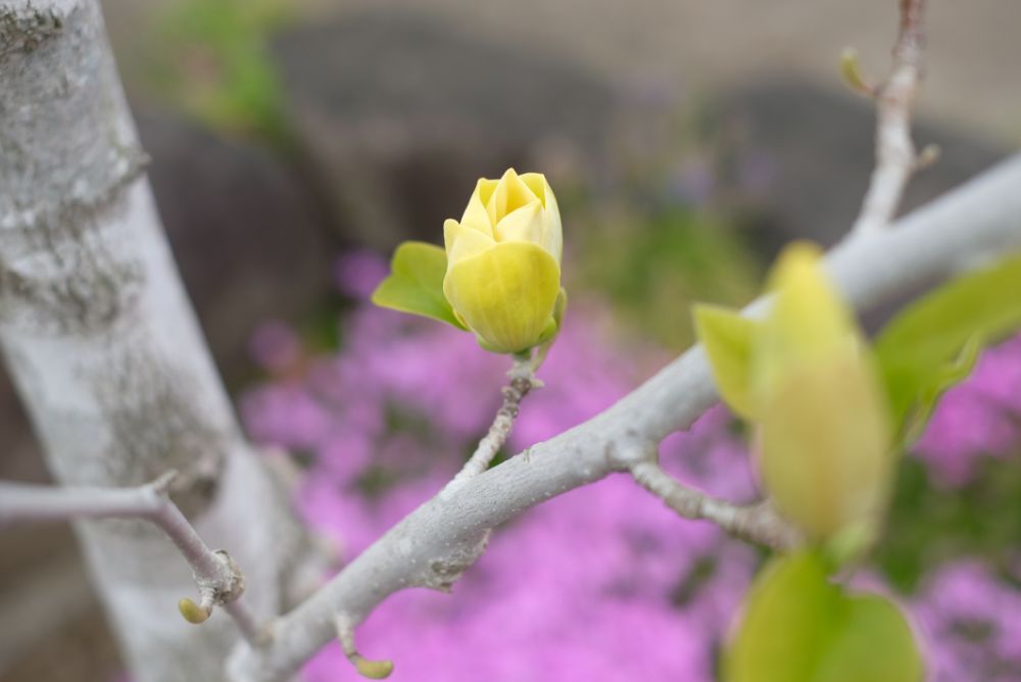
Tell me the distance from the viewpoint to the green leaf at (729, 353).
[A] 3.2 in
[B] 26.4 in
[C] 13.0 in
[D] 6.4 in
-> C
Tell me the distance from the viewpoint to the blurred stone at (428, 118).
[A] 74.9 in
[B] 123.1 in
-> A
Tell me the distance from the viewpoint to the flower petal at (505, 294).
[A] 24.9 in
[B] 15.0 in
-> B
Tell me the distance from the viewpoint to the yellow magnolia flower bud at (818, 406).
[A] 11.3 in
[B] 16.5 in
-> A
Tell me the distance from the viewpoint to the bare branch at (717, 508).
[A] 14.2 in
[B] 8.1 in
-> A
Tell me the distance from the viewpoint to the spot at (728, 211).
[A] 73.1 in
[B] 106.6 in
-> A
